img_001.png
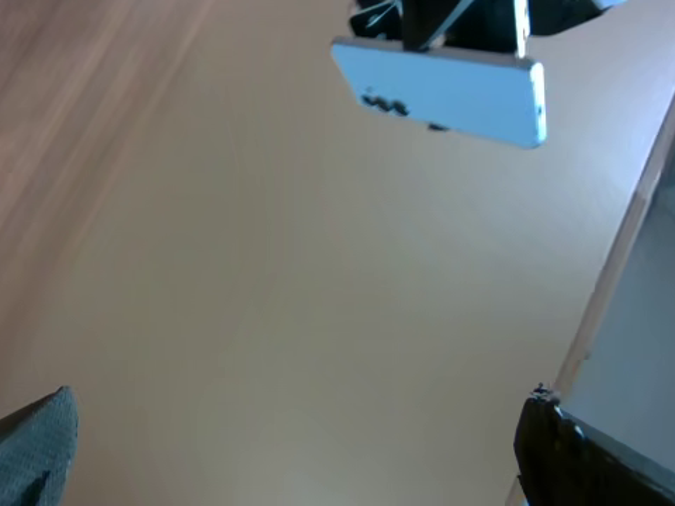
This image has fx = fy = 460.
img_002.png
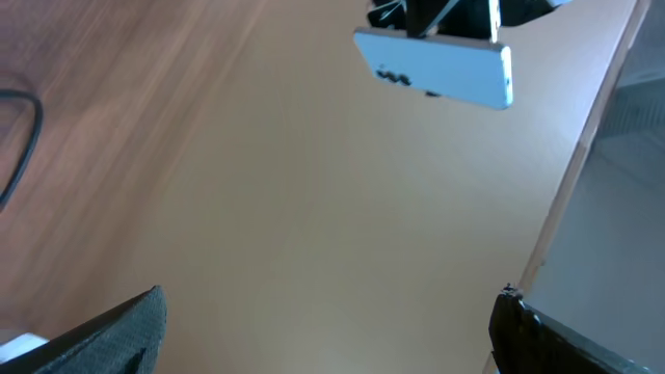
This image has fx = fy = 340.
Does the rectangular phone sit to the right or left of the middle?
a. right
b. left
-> a. right
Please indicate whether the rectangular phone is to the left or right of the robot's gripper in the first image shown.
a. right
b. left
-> a. right
